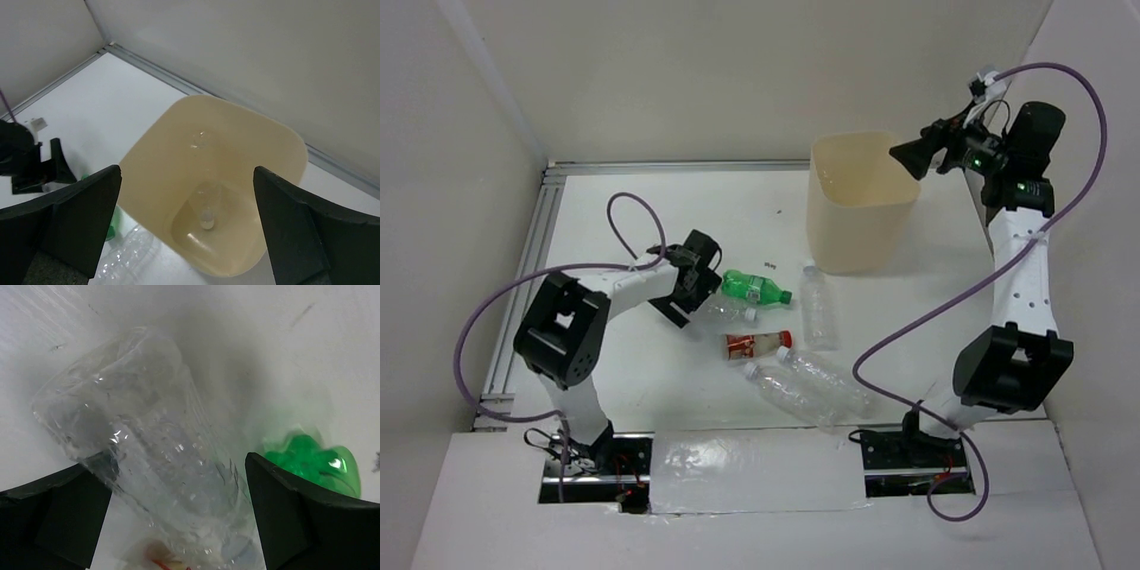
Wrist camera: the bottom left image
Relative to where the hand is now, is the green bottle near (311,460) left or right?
Right
